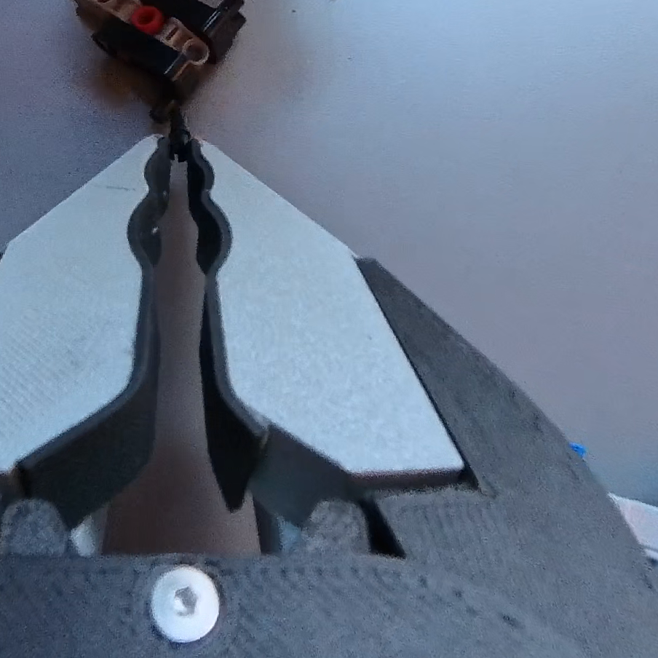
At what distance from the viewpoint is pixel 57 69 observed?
0.479ft

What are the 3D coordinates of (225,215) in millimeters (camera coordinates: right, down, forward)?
(-19, -21, 102)

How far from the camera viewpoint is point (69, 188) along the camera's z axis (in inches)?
5.74

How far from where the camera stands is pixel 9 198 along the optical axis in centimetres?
14.2

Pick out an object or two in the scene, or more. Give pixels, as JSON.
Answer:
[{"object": "small black pin", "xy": [177, 124]}]

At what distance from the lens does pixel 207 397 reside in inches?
3.65

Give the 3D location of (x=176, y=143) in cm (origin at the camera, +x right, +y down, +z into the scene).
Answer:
(-3.8, -4.6, 13.6)

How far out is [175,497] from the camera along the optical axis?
14.9 cm

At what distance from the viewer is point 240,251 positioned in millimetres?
95

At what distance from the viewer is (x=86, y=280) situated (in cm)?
8.5

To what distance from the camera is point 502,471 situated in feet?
0.25
